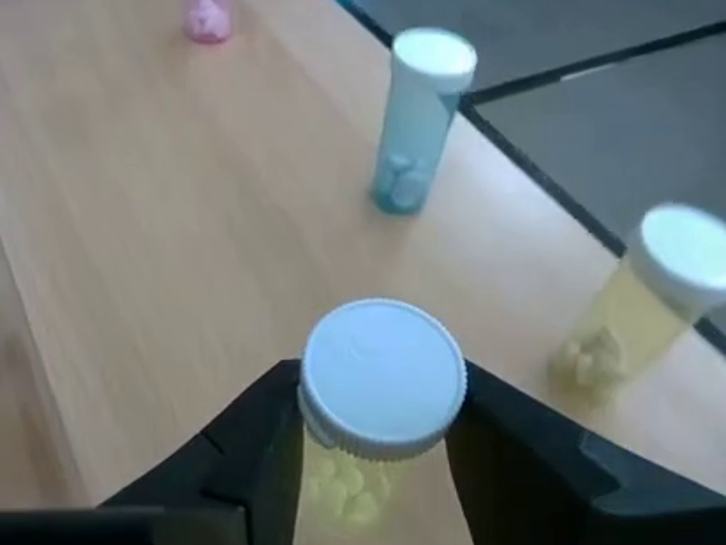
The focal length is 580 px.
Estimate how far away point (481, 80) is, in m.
2.13
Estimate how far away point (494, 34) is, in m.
2.35
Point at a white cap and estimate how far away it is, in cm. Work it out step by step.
Pixel: (383, 376)
Endpoints: (304, 357), (460, 402)
Apparent size = sqrt((460 - 304)^2 + (402 - 357)^2) = 162 px
Real size ≈ 2.4 cm
Depth = focal length * real size / apparent size = 580 * 2.4 / 162 = 8.6 cm
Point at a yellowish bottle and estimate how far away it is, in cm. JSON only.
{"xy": [684, 268], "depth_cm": 12.9}
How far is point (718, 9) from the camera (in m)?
2.65
